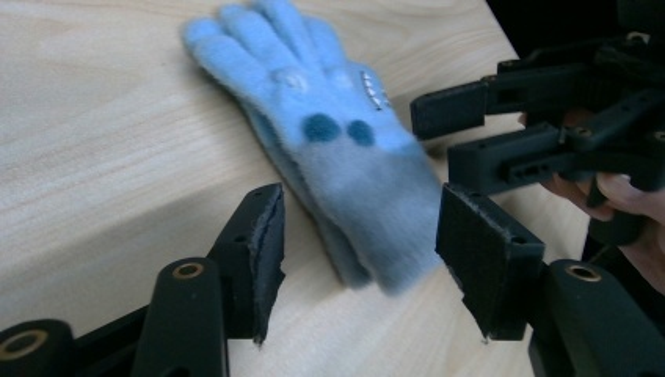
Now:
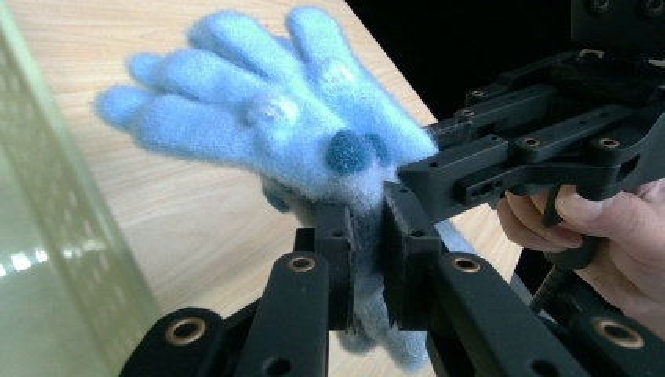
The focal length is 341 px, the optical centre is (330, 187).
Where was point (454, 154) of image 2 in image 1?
moved
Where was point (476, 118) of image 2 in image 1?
moved
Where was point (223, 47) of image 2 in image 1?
moved
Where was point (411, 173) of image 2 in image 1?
moved
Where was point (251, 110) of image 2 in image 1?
moved
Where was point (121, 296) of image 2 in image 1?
out of view
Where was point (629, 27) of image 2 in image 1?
out of view
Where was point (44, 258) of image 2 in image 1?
out of view
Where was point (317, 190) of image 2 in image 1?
moved
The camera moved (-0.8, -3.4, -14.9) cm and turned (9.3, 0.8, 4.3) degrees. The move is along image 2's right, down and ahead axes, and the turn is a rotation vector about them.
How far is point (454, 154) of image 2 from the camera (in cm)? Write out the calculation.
Same point in image 1: it moved, so can't triangulate
Estimated depth ≈ 10.0 cm
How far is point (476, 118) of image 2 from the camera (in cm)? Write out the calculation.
Same point in image 1: it moved, so can't triangulate
Estimated depth ≈ 14.0 cm
